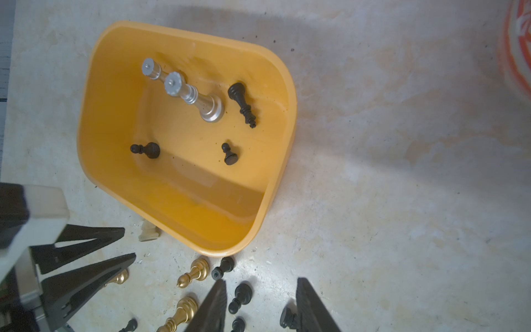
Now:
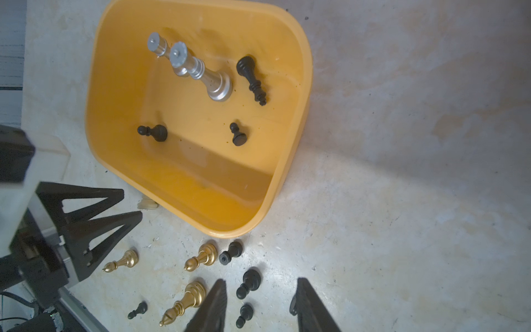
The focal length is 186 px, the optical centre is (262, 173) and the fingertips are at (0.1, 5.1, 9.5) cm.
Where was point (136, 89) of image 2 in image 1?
[129, 108]
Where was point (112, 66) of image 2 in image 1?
[107, 88]
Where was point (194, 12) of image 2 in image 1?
[187, 43]
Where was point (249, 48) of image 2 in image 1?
[239, 75]
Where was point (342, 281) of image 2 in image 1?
[328, 293]
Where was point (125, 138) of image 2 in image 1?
[117, 155]
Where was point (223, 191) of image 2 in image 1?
[215, 208]
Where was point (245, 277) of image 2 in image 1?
[237, 291]
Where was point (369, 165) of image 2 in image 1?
[351, 184]
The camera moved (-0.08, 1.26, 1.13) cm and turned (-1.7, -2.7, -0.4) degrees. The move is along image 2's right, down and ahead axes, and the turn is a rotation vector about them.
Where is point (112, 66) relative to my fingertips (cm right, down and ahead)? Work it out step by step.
Same point in image 1: (107, 88)
Lens distortion: small, but non-square pixels can throw off triangulation
Depth by eye ≈ 21.3 cm
Right of the camera ≈ -17.1 cm
Down from the camera ≈ -11.5 cm
From the fingertips = (right, down, depth) − fingertips = (-17.1, -11.5, 21.3) − (0.1, 5.1, 9.5) = (-17.2, -16.6, 11.8) cm
Between the fingers? no
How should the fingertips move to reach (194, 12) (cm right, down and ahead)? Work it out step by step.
Same point in image 1: (187, 43)
Lens distortion: small
With the camera's turn undone = (187, 43) rotated by (1.7, 2.7, 0.4) degrees = (196, 37)
Shift in y = 37 − 12 = 25 px
Pixels from centre = 37 − 173 = -136 px
Depth = (focal length × move down − pixels from centre × move ahead) ÷ shift = (186 × 1.26 − (-136) × 1.13) ÷ 25 = (234.36 − (-153.68)) ÷ 25 = 388.04 ÷ 25 = 15.5 cm
Right of the camera ≈ -5.7 cm
Down from the camera ≈ -12.6 cm
From the fingertips = (right, down, depth) − fingertips = (-5.7, -12.6, 15.5) − (0.1, 5.1, 9.5) = (-5.8, -17.7, 6.0) cm
Between the fingers? no
